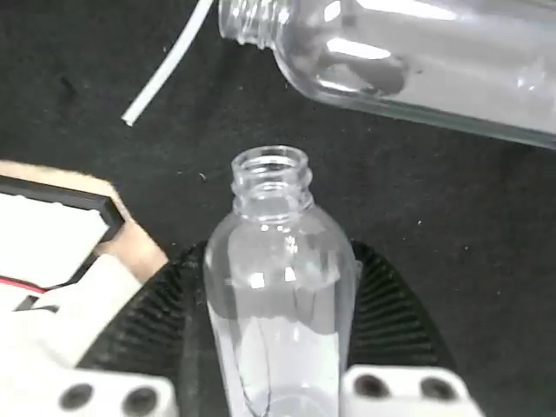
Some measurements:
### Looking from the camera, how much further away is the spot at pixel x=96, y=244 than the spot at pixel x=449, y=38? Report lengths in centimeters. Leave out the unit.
7.1

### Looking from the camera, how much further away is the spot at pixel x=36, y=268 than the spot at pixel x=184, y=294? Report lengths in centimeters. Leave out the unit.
5.9

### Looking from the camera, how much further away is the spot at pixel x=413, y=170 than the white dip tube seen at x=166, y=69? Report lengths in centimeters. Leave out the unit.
2.9

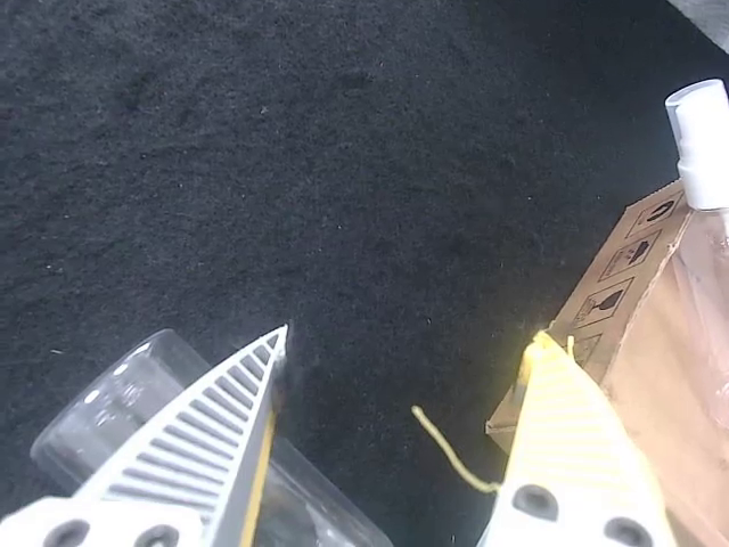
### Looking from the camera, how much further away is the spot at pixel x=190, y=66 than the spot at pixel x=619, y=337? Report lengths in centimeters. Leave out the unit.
3.0

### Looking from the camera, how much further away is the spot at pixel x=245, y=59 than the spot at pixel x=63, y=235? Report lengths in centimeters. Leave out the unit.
4.9

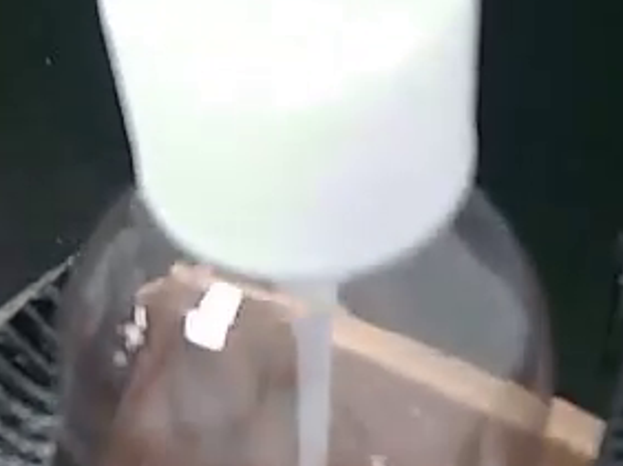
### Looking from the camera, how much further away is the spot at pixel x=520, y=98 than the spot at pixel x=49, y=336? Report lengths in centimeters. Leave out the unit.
12.6

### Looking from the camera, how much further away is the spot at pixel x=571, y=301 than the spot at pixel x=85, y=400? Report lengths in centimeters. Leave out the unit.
9.1

